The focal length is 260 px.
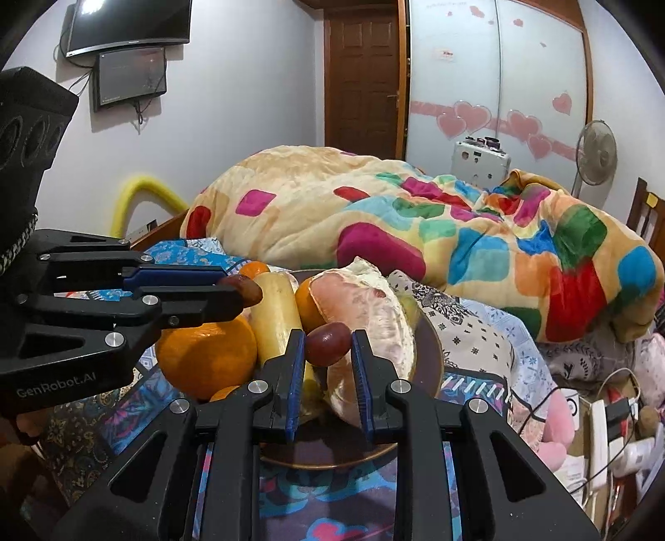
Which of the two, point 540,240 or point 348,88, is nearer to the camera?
point 540,240

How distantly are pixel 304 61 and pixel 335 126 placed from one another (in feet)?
2.63

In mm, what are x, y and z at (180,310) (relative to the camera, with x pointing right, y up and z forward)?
(-60, -14, 94)

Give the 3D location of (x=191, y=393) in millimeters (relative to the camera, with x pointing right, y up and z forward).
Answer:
(-77, -68, 124)

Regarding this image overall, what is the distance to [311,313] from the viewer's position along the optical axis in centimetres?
17.6

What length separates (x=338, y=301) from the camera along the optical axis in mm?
162

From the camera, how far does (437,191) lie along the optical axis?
0.78m

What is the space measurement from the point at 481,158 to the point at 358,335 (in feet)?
5.24

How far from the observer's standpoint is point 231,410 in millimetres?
65

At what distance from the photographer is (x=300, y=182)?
64.9 cm

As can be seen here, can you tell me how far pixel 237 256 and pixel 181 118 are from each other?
1.18 metres

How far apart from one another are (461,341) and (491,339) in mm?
39

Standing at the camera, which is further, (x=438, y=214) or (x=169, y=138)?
(x=169, y=138)

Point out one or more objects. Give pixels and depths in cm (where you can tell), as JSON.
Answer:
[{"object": "power strip", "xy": [599, 420]}, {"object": "peeled pomelo", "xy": [366, 308], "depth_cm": 15.1}, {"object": "pale banana", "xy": [277, 316], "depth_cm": 15.9}]

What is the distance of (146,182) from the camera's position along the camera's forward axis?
3.306 ft

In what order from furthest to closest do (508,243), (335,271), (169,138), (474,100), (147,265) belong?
(474,100) > (169,138) > (508,243) > (335,271) > (147,265)

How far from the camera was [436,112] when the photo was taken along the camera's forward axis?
1.46 meters

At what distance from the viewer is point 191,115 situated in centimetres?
112.9
